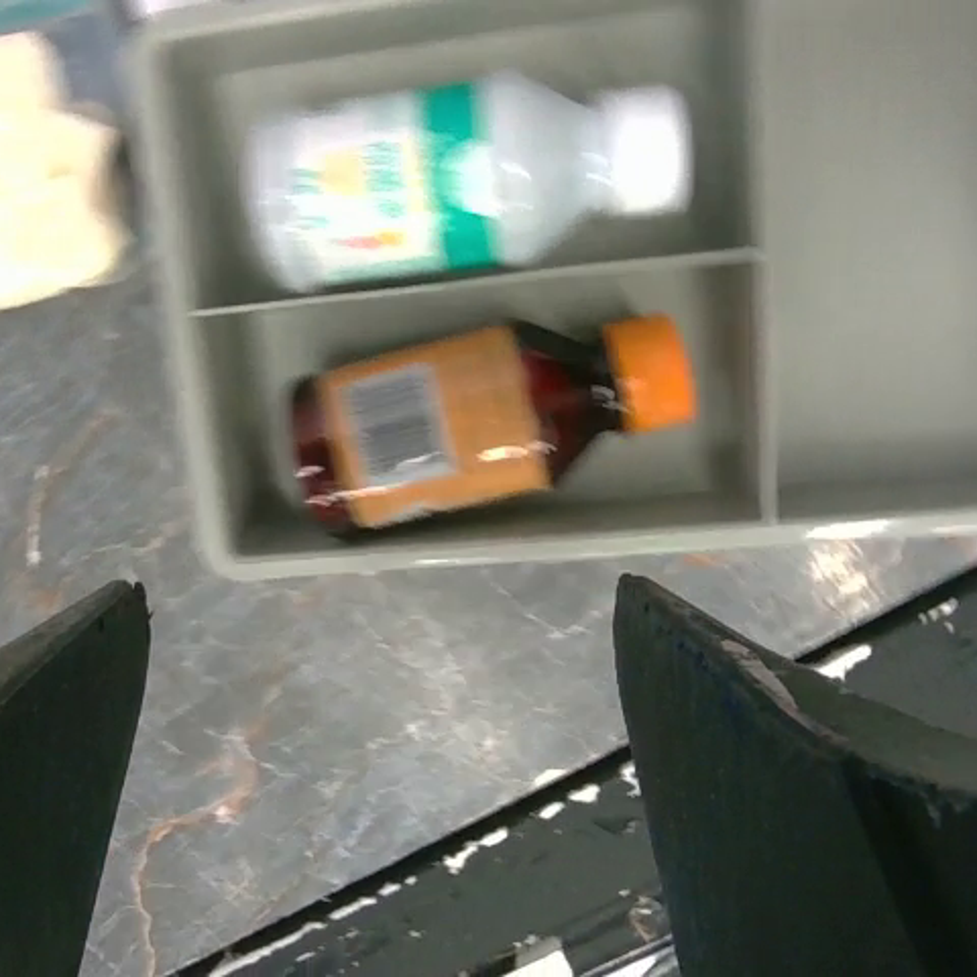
* **range to the white bottle from gripper tips:** 10 centimeters.
* **range to the orange cap from gripper tips:** 10 centimeters.
* **range to the grey divided tray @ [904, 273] from gripper tips:** 18 centimeters.
